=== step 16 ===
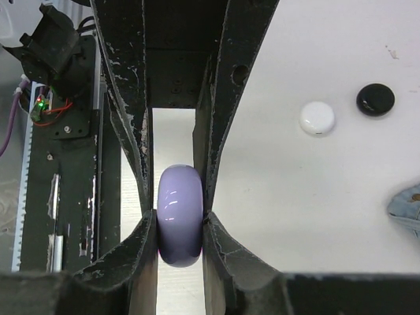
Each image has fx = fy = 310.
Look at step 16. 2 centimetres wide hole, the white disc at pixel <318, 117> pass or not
Nope
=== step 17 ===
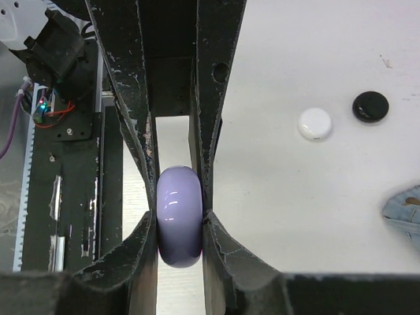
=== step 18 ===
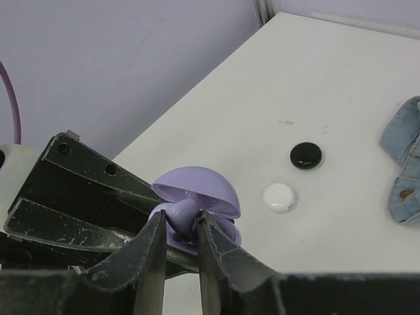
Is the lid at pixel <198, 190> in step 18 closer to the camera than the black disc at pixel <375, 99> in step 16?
Yep
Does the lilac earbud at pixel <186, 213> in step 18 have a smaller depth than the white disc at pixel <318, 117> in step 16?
Yep
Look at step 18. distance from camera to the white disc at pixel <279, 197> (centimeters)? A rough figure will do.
48
